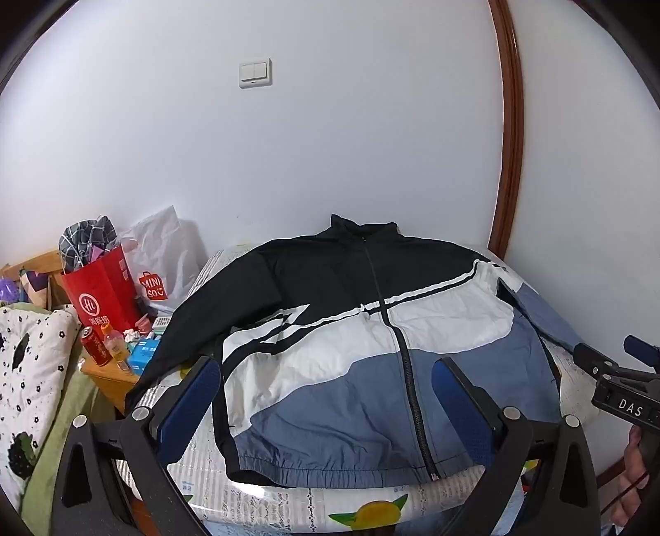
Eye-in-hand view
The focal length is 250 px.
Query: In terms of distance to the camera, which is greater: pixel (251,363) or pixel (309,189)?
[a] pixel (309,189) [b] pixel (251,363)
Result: a
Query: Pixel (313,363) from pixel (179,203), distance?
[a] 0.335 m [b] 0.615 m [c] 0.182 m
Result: b
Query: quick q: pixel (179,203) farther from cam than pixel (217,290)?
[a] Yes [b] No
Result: a
